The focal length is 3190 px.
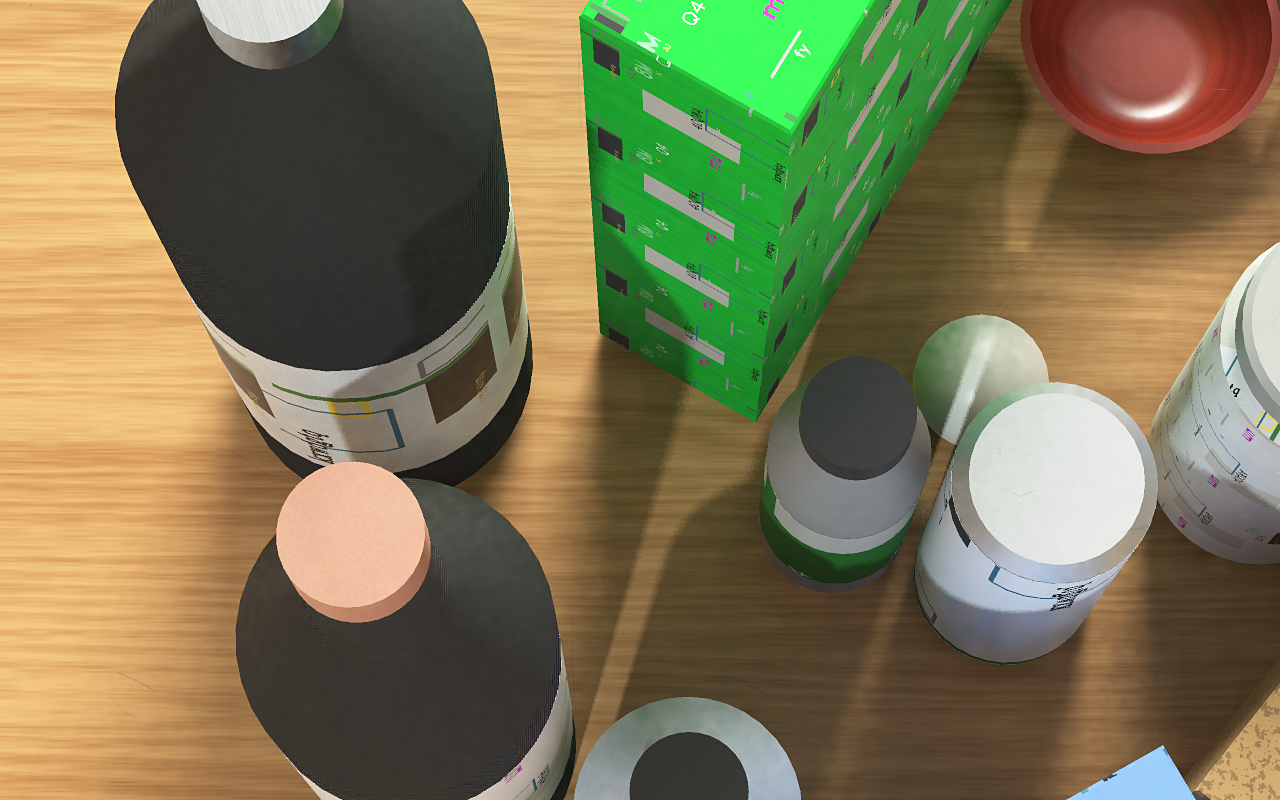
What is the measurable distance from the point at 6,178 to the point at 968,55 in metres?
0.296

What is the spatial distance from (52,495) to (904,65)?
299 millimetres

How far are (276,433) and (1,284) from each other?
121 mm

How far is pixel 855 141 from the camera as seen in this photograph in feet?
2.667

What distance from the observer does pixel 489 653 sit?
2.372 feet

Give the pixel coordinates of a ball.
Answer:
(972, 370)

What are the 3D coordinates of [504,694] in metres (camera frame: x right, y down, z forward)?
(-0.031, 0.068, 0.734)

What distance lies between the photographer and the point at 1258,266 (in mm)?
828

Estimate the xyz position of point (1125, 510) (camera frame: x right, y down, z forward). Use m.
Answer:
(0.124, 0.028, 0.813)

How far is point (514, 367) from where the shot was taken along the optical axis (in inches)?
35.64

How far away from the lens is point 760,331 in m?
0.860

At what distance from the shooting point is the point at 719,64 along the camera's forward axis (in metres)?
0.704

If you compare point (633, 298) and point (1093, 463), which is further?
point (633, 298)

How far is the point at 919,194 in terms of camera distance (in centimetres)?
97.5

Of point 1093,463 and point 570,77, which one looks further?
point 570,77

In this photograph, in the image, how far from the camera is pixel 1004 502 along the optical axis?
81.4 cm

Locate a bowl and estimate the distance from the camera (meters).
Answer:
(1152, 66), 0.980 meters

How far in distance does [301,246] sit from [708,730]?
189 millimetres

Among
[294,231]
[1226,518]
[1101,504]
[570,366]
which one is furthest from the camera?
[570,366]
